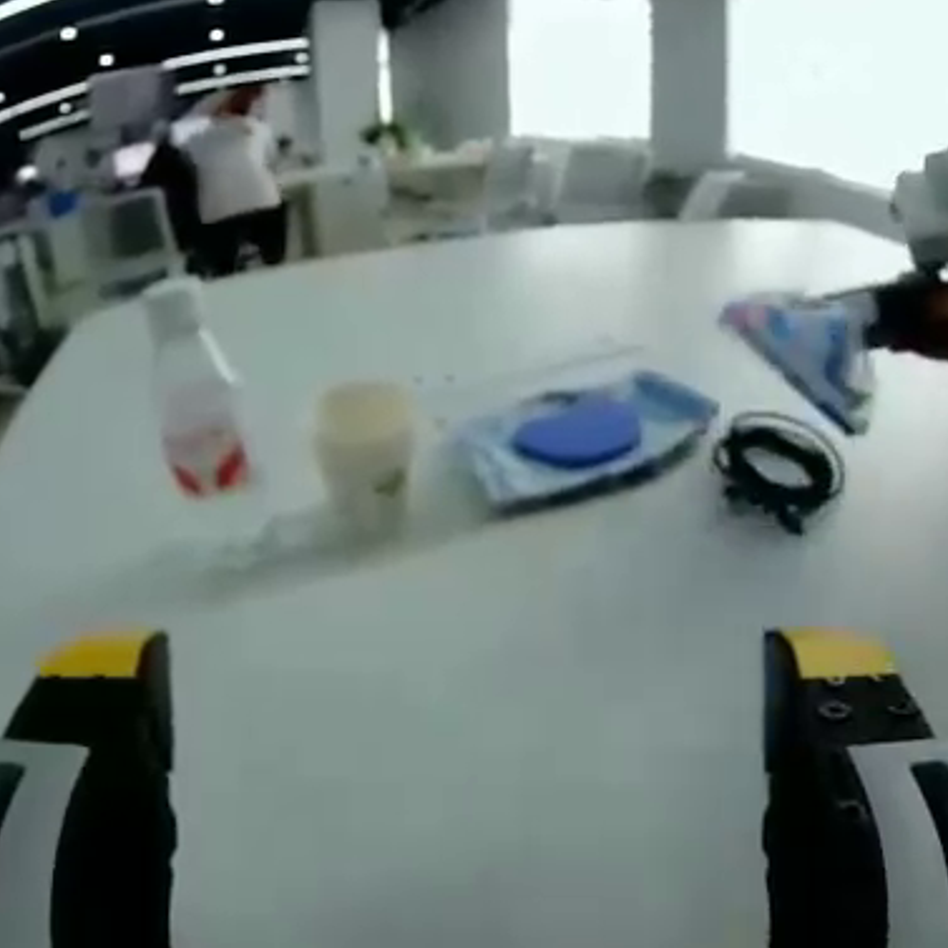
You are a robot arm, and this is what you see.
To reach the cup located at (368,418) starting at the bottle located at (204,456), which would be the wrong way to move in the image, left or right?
Left.

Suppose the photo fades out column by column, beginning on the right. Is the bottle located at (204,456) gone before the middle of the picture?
No.

